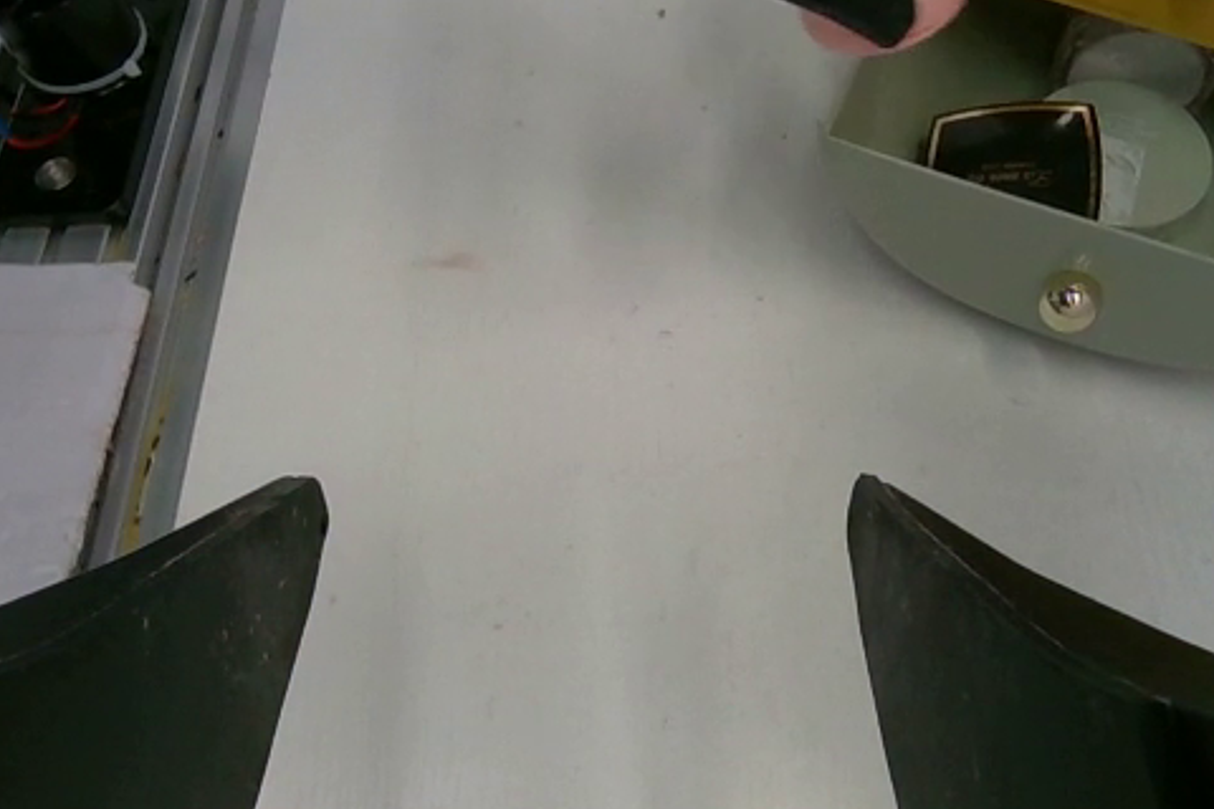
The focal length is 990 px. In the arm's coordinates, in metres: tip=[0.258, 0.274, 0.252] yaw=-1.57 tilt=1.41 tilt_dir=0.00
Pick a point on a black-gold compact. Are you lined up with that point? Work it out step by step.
Black-gold compact: at (1038, 152)
Spot straight below the gripper: (608, 772)
Offset right in the image ≈ 0.167 m
Offset up in the image ≈ 0.218 m
Image right, in the arm's axes = (cos(yaw), sin(yaw)) = (cos(-1.57), sin(-1.57)) = (0.001, -1.000)
Image up, in the arm's axes = (-sin(yaw), cos(yaw)) = (1.000, 0.001)
Move = offset right * image right + offset up * image up = 0.167 * (0.001, -1.000) + 0.218 * (1.000, 0.001) = (0.218, -0.167) m
Goal = tip + move = (0.258, 0.274) + (0.218, -0.167) = (0.476, 0.107) m
Length of the move = sqrt(0.218^2 + (-0.167)^2) = 0.275 m
Lined up (within 0.02 m)? 0.275 >= 0.02, so no
